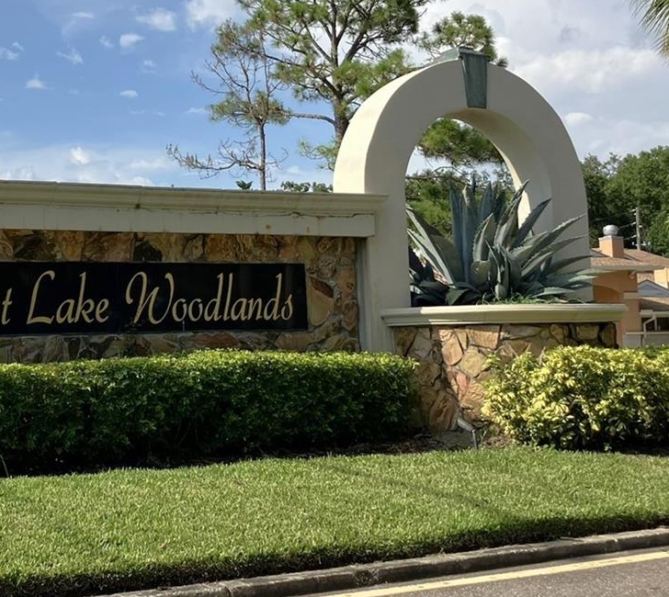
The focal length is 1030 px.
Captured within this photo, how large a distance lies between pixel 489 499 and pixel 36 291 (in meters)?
4.93

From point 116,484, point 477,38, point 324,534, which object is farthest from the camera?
point 477,38

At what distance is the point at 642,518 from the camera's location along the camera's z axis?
25.8 feet

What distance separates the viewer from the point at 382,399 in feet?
35.5

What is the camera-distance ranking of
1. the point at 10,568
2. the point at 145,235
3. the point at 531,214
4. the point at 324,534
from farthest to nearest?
1. the point at 531,214
2. the point at 145,235
3. the point at 324,534
4. the point at 10,568

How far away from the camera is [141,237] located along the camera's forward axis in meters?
10.8

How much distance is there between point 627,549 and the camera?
7.50 meters

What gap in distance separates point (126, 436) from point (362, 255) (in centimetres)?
412

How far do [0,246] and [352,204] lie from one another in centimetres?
410

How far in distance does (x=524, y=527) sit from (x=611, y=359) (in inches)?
152

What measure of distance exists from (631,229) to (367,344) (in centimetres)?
5987

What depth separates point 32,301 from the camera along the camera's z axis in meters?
10.1

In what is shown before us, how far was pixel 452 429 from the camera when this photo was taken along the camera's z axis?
11541mm

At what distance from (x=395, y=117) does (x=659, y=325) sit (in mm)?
28501

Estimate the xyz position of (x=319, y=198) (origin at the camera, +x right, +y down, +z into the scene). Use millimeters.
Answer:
(-176, -1133, 11721)

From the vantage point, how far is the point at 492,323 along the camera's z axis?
11405mm

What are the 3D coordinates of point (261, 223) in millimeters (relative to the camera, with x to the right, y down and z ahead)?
(-811, -830, 11396)

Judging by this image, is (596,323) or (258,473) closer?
(258,473)

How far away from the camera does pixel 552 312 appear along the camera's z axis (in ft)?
37.9

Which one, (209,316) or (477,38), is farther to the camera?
(477,38)

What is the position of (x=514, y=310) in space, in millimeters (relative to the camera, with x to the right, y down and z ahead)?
(1900, 125, 11295)

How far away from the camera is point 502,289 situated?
1218cm

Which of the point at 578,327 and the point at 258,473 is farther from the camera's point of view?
the point at 578,327
